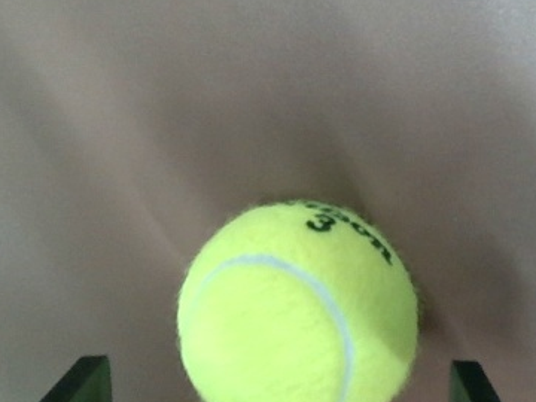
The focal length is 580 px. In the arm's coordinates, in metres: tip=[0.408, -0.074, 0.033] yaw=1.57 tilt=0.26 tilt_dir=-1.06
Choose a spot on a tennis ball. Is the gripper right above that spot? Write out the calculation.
Tennis ball: pixel (298, 297)
Spot straight below the gripper: (285, 374)
Gap right in the image ≈ 0.008 m
Gap up in the image ≈ 0.032 m
Image right, in the arm's axes = (cos(yaw), sin(yaw)) = (cos(1.57), sin(1.57)) = (0.001, 1.000)
Image up, in the arm's axes = (-sin(yaw), cos(yaw)) = (-1.000, 0.001)
Move = gap right × image right + gap up × image up = 0.008 × (0.001, 1.000) + 0.032 × (-1.000, 0.001) = (-0.032, 0.008) m
New position = tip + move = (0.408, -0.074) + (-0.032, 0.008) = (0.376, -0.066) m
Distance to move = √((-0.032)² + 0.008²) = 0.033 m
Lined up (within 0.02 m)? 0.033 ≥ 0.02, so no
